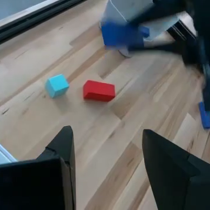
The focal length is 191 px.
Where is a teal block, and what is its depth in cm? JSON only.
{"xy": [57, 86], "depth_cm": 34.8}
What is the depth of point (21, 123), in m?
0.324
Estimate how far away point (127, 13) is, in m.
0.542
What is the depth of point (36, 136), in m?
0.328
